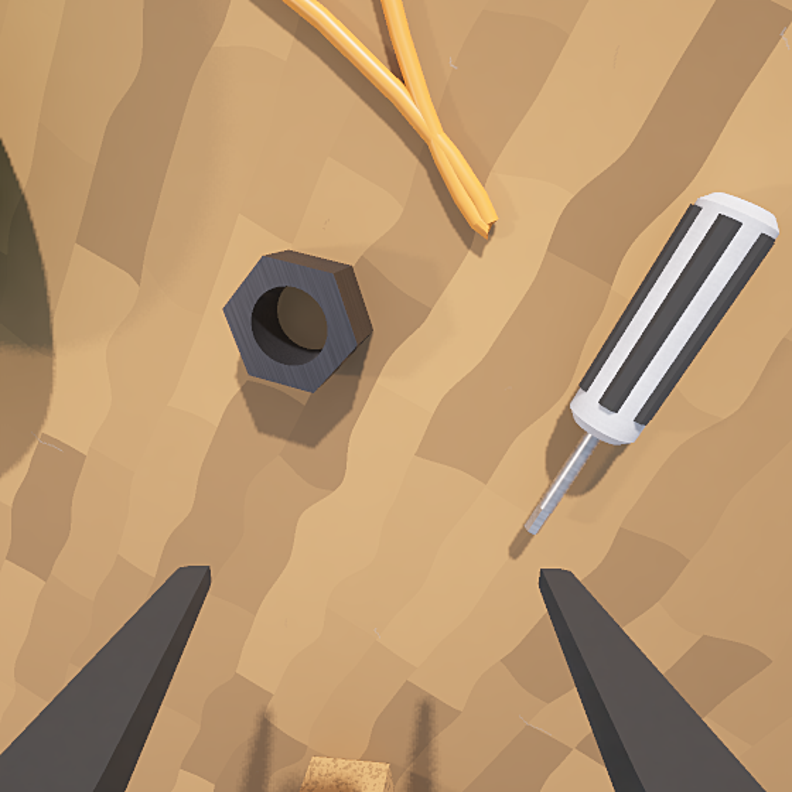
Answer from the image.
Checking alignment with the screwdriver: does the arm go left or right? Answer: right
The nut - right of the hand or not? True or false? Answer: False
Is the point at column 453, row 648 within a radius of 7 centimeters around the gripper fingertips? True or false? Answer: False
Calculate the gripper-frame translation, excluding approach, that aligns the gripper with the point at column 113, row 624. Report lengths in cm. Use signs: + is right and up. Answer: [-12.5, -12.3]
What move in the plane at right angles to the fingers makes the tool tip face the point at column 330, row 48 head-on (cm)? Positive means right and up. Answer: [-1.3, 10.5]
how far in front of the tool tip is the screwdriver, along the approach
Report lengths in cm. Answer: 5.8
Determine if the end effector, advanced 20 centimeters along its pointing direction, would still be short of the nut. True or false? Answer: False
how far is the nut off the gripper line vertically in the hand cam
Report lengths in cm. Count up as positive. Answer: 2.3
